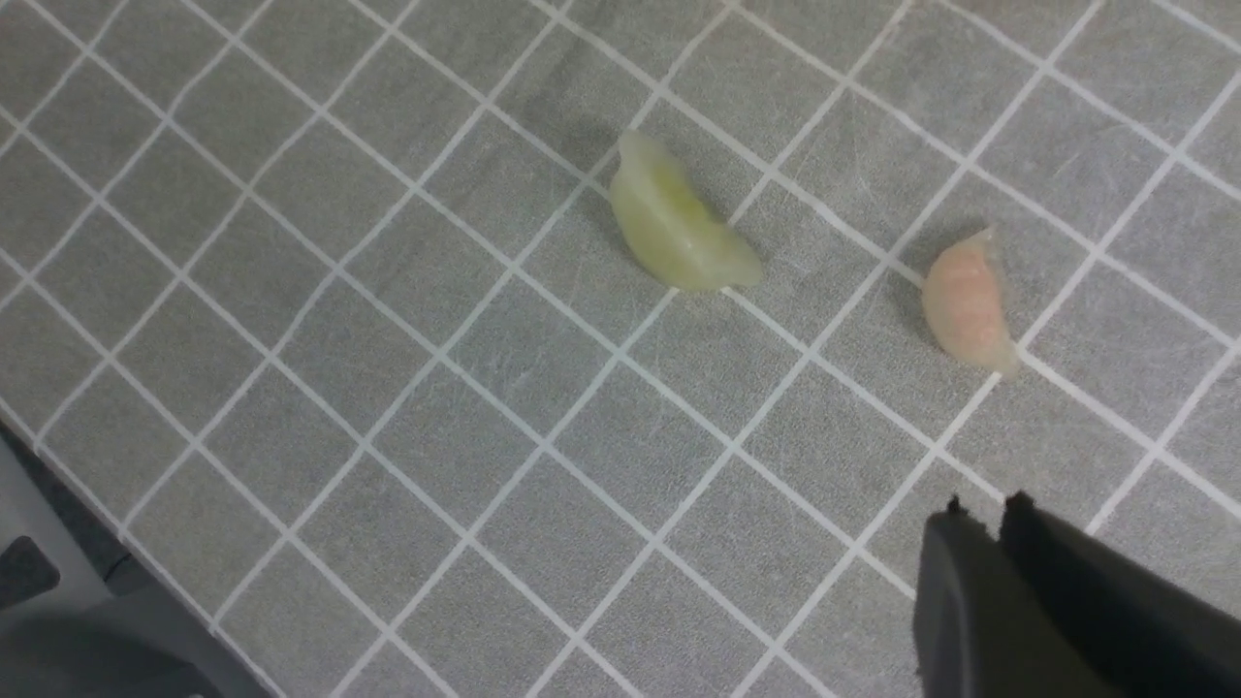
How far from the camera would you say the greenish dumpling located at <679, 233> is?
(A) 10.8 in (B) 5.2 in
(A)
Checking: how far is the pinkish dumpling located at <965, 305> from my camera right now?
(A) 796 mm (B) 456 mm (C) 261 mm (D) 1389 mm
(C)
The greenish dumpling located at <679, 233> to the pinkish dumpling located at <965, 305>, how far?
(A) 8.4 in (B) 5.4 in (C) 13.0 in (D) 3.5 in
(D)
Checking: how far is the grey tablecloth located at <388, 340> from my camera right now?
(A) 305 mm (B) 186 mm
(A)
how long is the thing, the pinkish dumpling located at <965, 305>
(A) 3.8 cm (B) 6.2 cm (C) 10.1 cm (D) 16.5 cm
(A)
